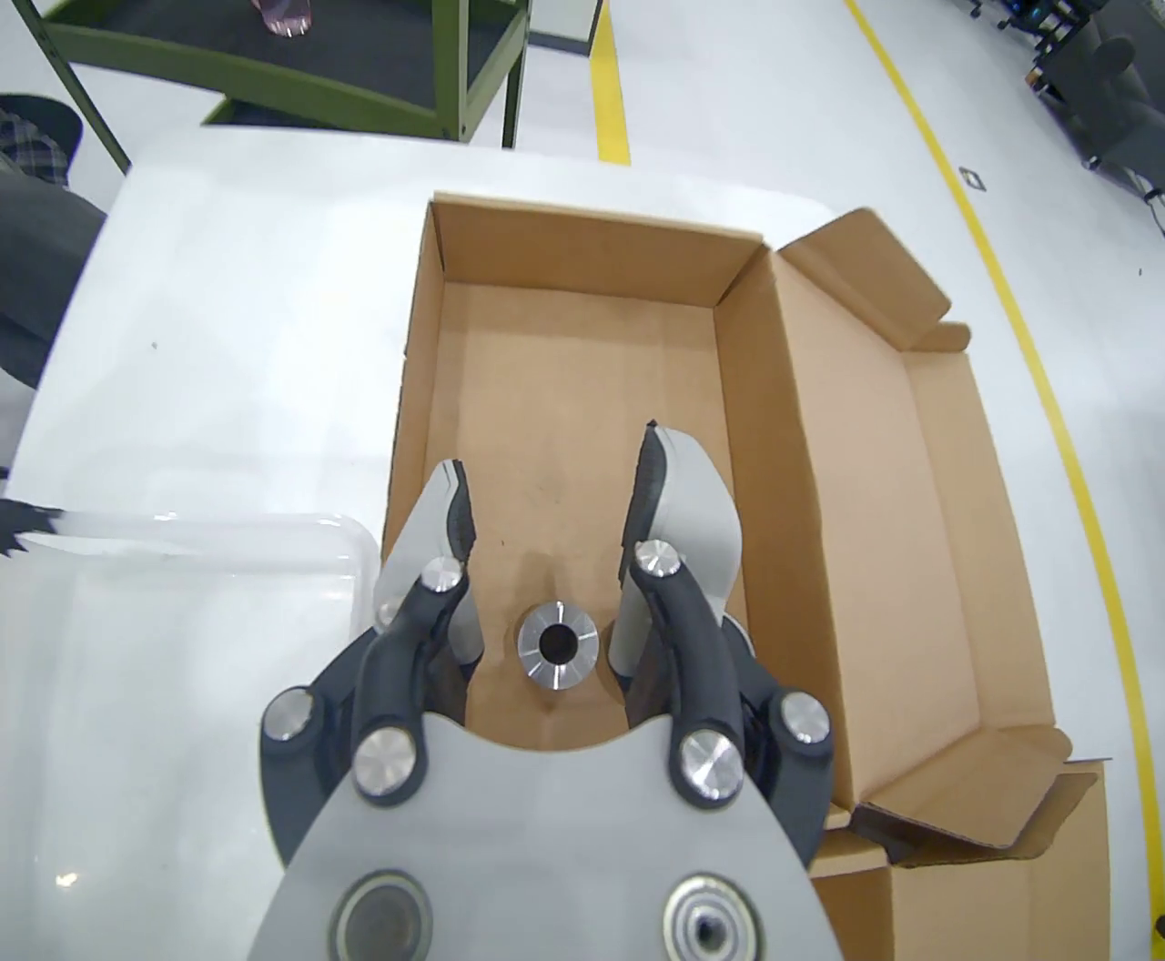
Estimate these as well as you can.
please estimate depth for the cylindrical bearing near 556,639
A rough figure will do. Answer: ~21 centimeters
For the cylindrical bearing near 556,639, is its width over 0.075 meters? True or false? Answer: false
